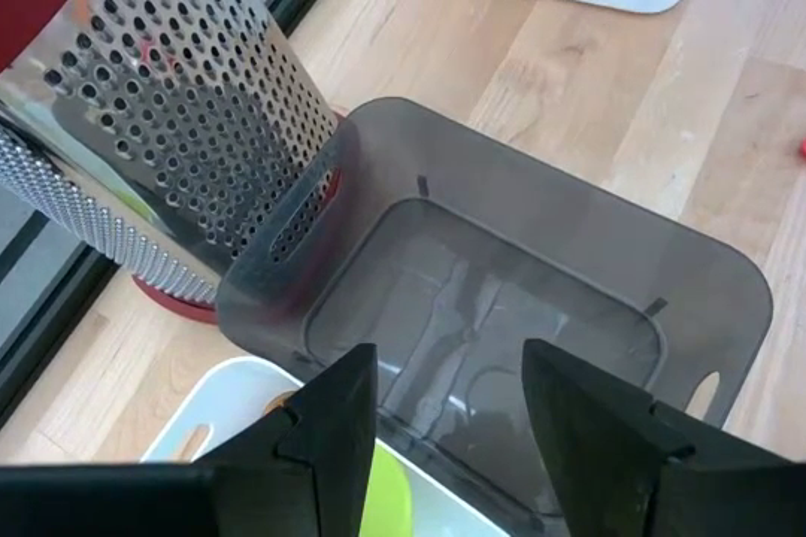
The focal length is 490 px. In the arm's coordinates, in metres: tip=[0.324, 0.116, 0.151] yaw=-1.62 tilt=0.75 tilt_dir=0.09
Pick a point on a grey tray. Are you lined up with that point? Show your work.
Grey tray: pixel (464, 254)
Spot straight below the gripper: (458, 423)
Offset right in the image ≈ 0.007 m
Offset up in the image ≈ 0.093 m
Image right, in the arm's axes = (cos(yaw), sin(yaw)) = (cos(-1.62), sin(-1.62)) = (-0.049, -0.999)
Image up, in the arm's axes = (-sin(yaw), cos(yaw)) = (0.999, -0.049)
Move = offset right × image right + offset up × image up = 0.007 × (-0.049, -0.999) + 0.093 × (0.999, -0.049) = (0.093, -0.012) m
Target = tip + move = (0.324, 0.116) + (0.093, -0.012) = (0.417, 0.104) m
Length of the move = √(0.093² + (-0.012)²) = 0.094 m
Lined up (within 0.02 m)? 0.094 ≥ 0.02, so no
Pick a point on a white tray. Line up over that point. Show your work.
White tray: pixel (245, 381)
Spot straight below the gripper: (458, 423)
Offset right in the image ≈ -0.092 m
Offset up in the image ≈ 0.014 m
Image right, in the arm's axes = (cos(yaw), sin(yaw)) = (cos(-1.62), sin(-1.62)) = (-0.049, -0.999)
Image up, in the arm's axes = (-sin(yaw), cos(yaw)) = (0.999, -0.049)
Move = offset right × image right + offset up × image up = -0.092 × (-0.049, -0.999) + 0.014 × (0.999, -0.049) = (0.018, 0.091) m
Target = tip + move = (0.324, 0.116) + (0.018, 0.091) = (0.342, 0.207) m
Length of the move = √(0.018² + 0.091²) = 0.093 m
Lined up to begin with (within 0.02 m)? 0.093 ≥ 0.02, so no
